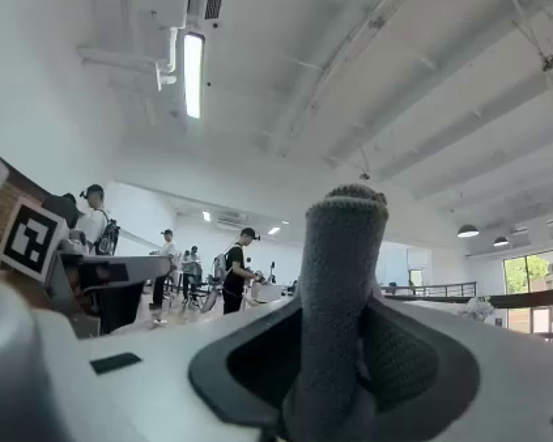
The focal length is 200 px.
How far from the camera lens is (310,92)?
2.270 meters

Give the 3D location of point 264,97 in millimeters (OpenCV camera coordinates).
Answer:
(-251, -1795, 2618)

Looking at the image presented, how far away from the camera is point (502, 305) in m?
0.578

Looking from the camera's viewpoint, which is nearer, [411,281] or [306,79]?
[306,79]

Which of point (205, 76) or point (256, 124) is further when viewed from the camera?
point (256, 124)

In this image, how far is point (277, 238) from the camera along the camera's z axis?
7.074m

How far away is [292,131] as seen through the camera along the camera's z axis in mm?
3077

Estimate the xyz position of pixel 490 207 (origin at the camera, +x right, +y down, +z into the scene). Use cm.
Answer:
(628.9, -25.1, 362.7)

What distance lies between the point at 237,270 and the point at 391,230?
3.835 metres

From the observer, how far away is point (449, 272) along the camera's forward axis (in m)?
4.684

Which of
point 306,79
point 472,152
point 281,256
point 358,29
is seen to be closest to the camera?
point 358,29

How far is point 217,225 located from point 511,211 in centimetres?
979.5

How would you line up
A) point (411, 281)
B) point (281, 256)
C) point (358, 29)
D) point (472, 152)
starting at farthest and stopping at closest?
point (281, 256) → point (411, 281) → point (472, 152) → point (358, 29)

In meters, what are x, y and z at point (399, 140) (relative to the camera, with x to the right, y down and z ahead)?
(2.271, -1.531, 3.014)

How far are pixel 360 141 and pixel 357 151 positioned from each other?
1.084ft

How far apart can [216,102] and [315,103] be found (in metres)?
1.579

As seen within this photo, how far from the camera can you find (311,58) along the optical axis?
6.109 feet

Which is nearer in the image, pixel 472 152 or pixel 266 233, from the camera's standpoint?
pixel 472 152

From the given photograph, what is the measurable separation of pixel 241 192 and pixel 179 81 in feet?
6.726

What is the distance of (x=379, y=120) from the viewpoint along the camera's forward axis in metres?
2.611

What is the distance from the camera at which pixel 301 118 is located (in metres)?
2.743

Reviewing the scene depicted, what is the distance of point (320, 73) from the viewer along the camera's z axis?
1966 millimetres

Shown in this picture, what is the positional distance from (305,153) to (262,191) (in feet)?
4.070
